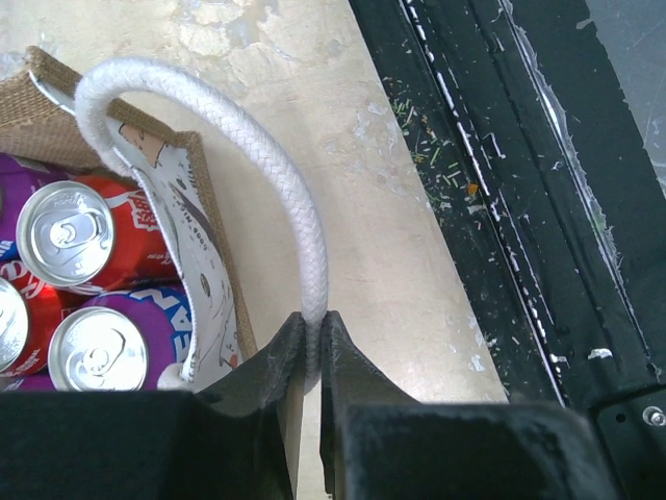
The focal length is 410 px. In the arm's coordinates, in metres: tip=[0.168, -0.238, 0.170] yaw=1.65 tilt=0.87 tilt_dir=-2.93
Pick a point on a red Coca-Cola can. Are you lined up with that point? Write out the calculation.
Red Coca-Cola can: pixel (88, 234)
Going straight down, the gripper lands at: (315, 321)
Error right in the picture ≈ -0.124 m
Error up in the picture ≈ 0.036 m
Picture right, in the arm's axes = (cos(yaw), sin(yaw)) = (cos(1.65), sin(1.65)) = (-0.079, 0.997)
Picture up, in the arm's axes = (-sin(yaw), cos(yaw)) = (-0.997, -0.079)
Move = error right × picture right + error up × picture up = -0.124 × (-0.079, 0.997) + 0.036 × (-0.997, -0.079) = (-0.026, -0.126) m
Target = tip + move = (0.168, -0.238) + (-0.026, -0.126) = (0.142, -0.364) m
Distance to move = √((-0.026)² + (-0.126)²) = 0.129 m
Lined up (within 0.02 m)? 0.129 ≥ 0.02, so no
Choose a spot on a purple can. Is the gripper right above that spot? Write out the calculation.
Purple can: pixel (114, 344)
Going straight down, the gripper lands at: (315, 321)
Error right in the picture ≈ -0.110 m
Error up in the picture ≈ -0.018 m
Picture right, in the arm's axes = (cos(yaw), sin(yaw)) = (cos(1.65), sin(1.65)) = (-0.079, 0.997)
Picture up, in the arm's axes = (-sin(yaw), cos(yaw)) = (-0.997, -0.079)
Move = error right × picture right + error up × picture up = -0.110 × (-0.079, 0.997) + (-0.018) × (-0.997, -0.079) = (0.027, -0.108) m
Target = tip + move = (0.168, -0.238) + (0.027, -0.108) = (0.195, -0.346) m
Distance to move = √(0.027² + (-0.108)²) = 0.111 m
Lined up (within 0.02 m)? 0.111 ≥ 0.02, so no
